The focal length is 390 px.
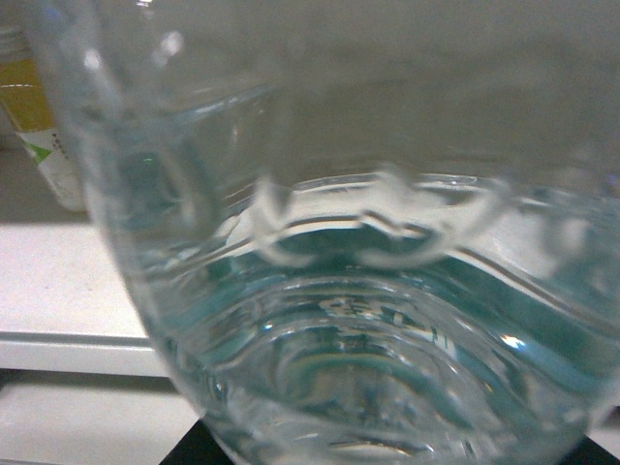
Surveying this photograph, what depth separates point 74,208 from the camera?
1.388ft

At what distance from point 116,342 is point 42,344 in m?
0.062

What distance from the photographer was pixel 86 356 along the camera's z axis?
303 millimetres

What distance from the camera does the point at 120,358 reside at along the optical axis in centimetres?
29.9

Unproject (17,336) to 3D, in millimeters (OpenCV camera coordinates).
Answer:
(-245, 77, 314)

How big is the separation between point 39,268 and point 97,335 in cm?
12.6

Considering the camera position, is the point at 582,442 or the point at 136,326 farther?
the point at 136,326

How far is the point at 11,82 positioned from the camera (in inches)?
13.72

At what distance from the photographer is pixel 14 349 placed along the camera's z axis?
12.16 inches

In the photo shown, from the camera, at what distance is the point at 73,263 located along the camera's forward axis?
14.64 inches

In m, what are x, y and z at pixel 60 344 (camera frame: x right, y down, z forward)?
(-0.203, 0.081, 0.303)

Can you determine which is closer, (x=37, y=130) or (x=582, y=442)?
(x=582, y=442)

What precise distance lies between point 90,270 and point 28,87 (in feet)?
0.579

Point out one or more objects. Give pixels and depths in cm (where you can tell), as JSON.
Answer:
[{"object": "yellow bottle", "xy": [39, 126], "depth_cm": 36.7}, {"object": "water", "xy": [368, 320]}]

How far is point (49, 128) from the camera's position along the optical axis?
1.209 feet

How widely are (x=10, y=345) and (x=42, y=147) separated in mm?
190

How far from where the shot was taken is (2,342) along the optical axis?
0.309 meters
